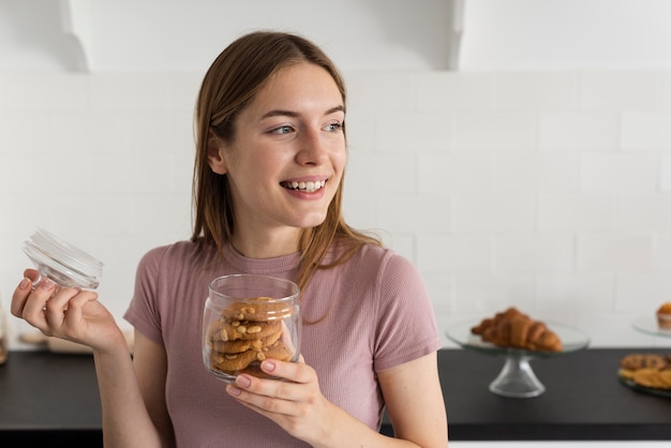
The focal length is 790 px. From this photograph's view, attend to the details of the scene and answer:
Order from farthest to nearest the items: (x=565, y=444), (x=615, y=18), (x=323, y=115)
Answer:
(x=615, y=18) → (x=565, y=444) → (x=323, y=115)

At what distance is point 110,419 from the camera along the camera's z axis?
120 cm

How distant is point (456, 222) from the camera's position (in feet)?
7.00

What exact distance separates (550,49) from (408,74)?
14.7 inches

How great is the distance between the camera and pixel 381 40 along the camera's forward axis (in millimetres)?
2061

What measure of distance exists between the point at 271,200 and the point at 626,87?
1.33 m

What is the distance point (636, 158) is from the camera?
6.89 ft

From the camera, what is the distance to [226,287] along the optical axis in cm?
103

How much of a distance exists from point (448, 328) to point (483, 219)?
308 millimetres

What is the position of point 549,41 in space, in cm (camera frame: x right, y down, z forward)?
(56, -48, 206)

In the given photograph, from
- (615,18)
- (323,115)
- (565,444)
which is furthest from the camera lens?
(615,18)

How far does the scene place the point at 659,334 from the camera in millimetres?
1900

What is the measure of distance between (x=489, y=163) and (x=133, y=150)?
0.95 m

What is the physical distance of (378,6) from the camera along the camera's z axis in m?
2.04

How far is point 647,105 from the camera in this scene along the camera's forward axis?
6.85 feet

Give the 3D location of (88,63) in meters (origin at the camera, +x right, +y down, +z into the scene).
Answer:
(-0.65, -0.42, 2.07)

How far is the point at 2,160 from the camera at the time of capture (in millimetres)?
2115

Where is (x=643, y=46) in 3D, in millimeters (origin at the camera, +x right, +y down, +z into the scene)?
(806, -464, 2072)

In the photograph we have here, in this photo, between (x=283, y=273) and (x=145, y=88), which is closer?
(x=283, y=273)

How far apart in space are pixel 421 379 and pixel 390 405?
6cm

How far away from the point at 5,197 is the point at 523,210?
1.39 m

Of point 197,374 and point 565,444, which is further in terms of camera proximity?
point 565,444
